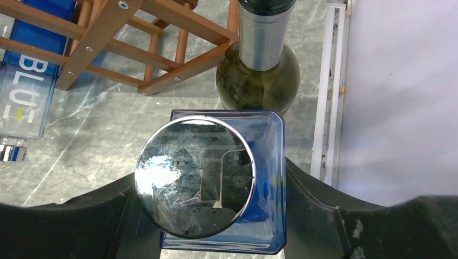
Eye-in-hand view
Is 40mm more than the distance from the fingertips to the green bottle at (258, 81)?
Nope

how far left-right is the wine rack at (183, 20) relative to the hand
38mm left

Along the gripper's forward direction, how far do the fingertips have left to the wine rack at (183, 20)?
Roughly 122mm

